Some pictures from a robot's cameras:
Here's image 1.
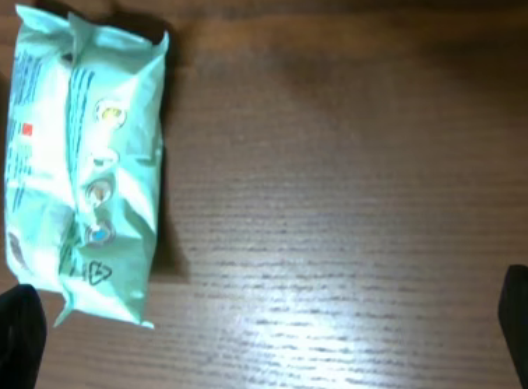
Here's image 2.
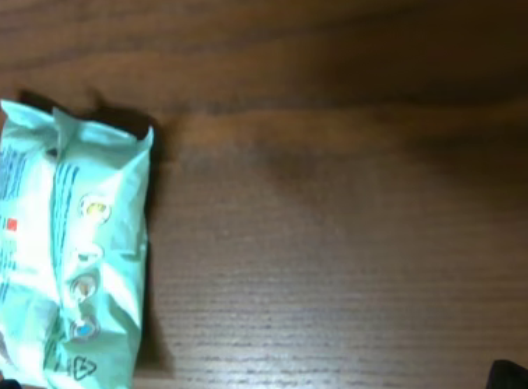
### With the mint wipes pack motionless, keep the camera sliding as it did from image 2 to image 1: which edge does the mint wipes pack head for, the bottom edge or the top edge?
the top edge

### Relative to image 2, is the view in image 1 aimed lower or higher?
lower

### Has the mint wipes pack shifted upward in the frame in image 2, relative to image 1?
no

